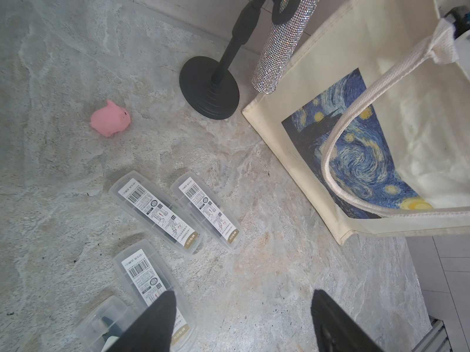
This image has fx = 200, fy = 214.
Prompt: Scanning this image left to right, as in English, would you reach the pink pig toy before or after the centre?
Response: before

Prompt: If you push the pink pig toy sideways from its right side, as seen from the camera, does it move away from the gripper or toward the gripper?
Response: away from the gripper

